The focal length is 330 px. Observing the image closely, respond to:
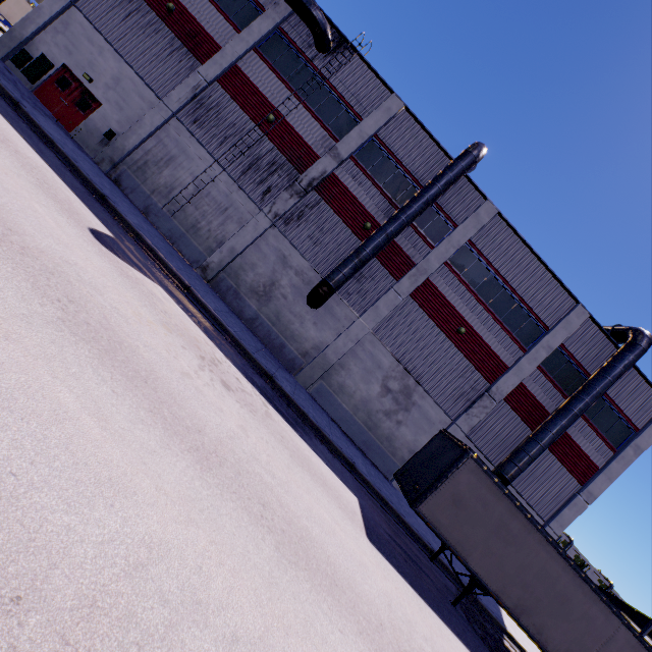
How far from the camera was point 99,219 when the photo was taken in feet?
36.2

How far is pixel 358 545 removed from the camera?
8.16 metres

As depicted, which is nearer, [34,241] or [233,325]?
[34,241]

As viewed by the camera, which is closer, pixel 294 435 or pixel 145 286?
pixel 145 286

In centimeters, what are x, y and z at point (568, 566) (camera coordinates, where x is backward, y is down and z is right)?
(-1100, 813, 820)

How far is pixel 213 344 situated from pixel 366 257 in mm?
9068

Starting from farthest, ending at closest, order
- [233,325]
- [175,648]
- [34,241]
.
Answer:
[233,325] > [34,241] > [175,648]

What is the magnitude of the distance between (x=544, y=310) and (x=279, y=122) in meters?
18.5

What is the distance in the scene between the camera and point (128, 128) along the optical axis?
57.9 feet

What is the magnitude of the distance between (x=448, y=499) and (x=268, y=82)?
22.0 metres

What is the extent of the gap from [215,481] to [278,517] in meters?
1.58

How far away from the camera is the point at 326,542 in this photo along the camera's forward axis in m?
6.86

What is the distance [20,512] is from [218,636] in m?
2.24

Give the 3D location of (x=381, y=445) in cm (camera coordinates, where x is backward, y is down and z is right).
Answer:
(-1841, 676, 313)

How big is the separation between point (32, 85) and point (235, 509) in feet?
81.6

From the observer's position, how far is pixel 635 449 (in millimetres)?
18875

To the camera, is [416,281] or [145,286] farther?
[416,281]

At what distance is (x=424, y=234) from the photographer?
1858 centimetres

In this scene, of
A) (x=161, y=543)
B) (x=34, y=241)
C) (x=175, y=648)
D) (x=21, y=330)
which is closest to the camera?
(x=175, y=648)

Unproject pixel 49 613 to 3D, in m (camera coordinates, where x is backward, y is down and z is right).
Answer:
(-2.38, 2.10, -2.02)

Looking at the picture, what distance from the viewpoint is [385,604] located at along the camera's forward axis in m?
6.95

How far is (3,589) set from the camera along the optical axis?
2.27m

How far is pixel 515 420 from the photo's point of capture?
18.8 metres
